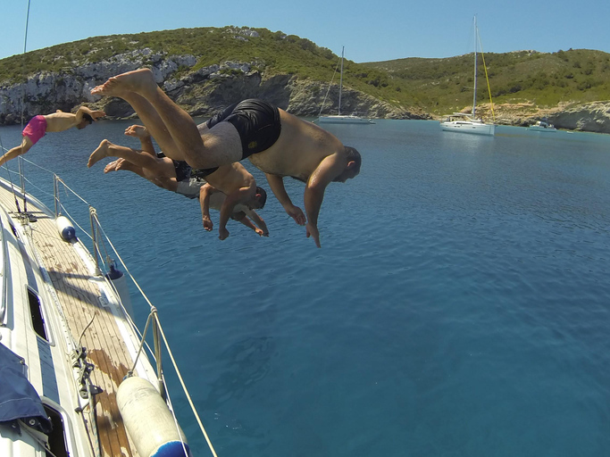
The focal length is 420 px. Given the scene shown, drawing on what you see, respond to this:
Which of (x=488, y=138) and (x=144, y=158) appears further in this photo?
(x=488, y=138)

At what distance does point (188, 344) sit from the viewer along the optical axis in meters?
11.0

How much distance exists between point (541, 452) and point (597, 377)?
3.62m

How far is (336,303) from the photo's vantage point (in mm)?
13518

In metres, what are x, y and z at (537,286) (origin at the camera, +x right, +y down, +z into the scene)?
(8.25, 2.08, 15.33)

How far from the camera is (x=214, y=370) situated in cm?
999

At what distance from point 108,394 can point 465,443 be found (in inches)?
263

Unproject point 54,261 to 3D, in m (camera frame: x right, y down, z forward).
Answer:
(-6.27, 0.84, 10.46)

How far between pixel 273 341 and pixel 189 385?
8.55 ft

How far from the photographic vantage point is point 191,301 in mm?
13185

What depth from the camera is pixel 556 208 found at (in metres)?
25.8

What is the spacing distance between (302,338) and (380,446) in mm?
3883

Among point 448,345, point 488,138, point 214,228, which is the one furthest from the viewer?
point 488,138

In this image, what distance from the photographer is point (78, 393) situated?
564cm

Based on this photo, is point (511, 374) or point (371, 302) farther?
point (371, 302)

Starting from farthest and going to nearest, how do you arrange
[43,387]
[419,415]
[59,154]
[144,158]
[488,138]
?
[488,138] > [59,154] > [419,415] > [144,158] > [43,387]

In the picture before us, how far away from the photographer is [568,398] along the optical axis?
32.3 ft

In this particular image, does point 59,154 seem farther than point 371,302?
Yes

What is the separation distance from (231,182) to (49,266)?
5826 mm

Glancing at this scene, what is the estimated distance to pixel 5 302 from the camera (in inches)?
232

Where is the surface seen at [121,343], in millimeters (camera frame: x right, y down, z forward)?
(-3191, 1999, 7302)

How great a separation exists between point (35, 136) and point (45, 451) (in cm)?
663

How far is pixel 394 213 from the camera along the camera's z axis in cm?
2367
